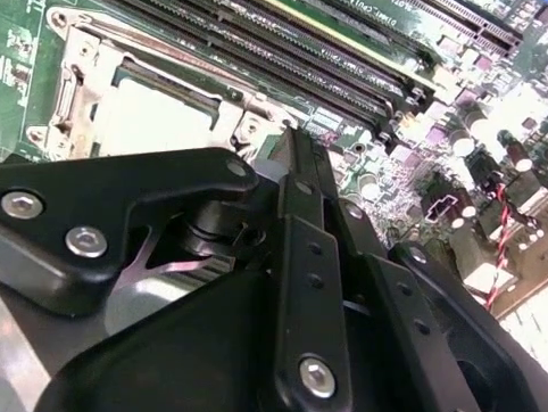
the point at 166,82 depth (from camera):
17 centimeters
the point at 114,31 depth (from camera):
16 centimeters
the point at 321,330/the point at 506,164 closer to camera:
the point at 321,330
